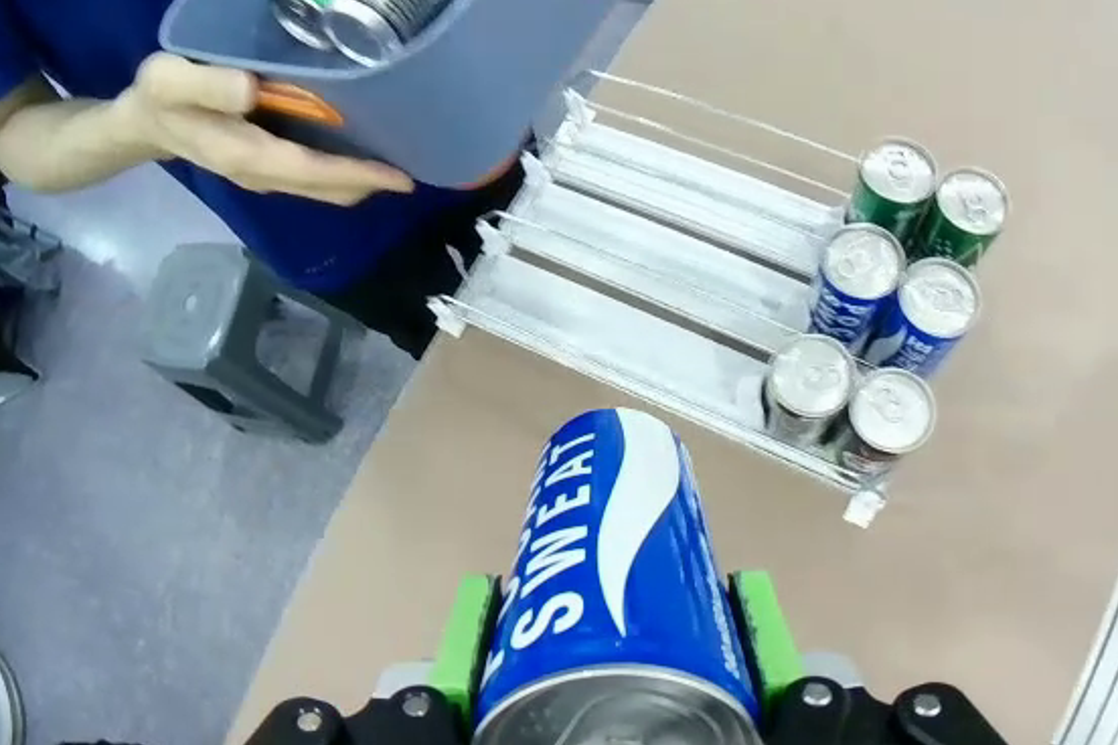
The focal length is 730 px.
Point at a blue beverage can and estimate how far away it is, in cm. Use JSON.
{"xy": [618, 709], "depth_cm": 10.0}
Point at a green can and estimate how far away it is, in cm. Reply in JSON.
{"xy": [965, 219], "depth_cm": 42.1}
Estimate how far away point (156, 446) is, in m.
1.620
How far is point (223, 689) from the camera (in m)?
1.416
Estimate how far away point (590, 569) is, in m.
0.122
